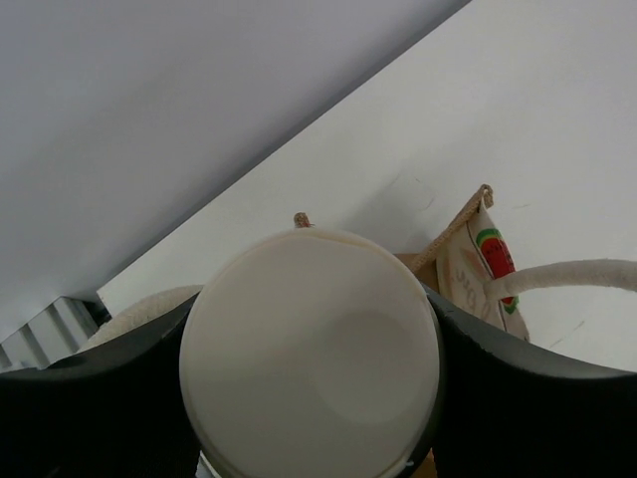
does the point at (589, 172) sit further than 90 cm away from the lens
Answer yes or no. no
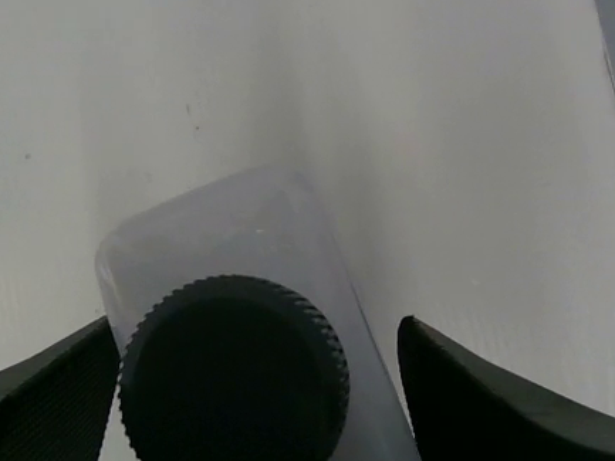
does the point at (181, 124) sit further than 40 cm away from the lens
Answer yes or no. no
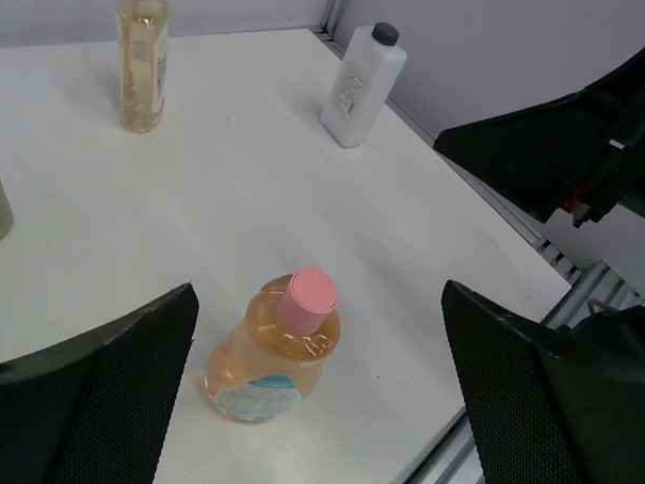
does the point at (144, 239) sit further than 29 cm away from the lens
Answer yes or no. yes
